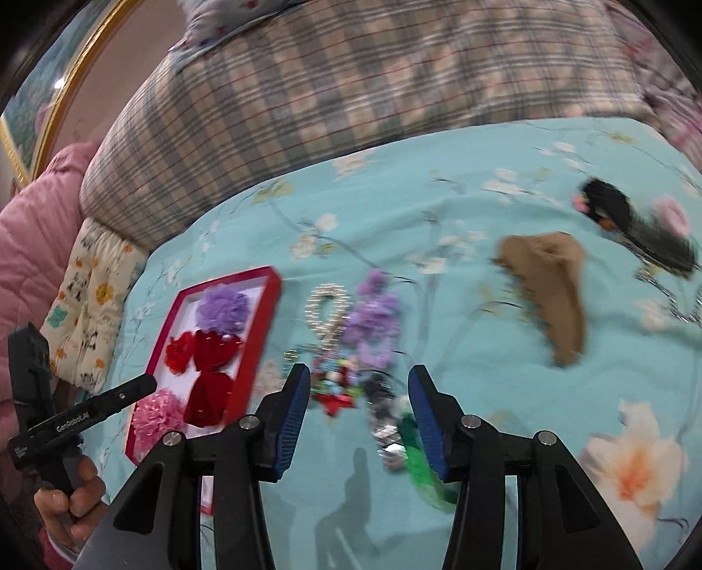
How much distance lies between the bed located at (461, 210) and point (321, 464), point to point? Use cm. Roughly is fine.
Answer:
It's about 27 cm.
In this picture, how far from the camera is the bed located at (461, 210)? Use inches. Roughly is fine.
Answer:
Its depth is about 10 in.
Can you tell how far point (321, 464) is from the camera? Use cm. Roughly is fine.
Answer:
It's roughly 19 cm from the lens.
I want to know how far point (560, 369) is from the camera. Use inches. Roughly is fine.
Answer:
The camera is 5 in from point (560, 369).
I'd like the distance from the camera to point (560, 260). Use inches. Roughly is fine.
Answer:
Roughly 5 in.
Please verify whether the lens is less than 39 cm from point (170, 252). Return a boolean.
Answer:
false
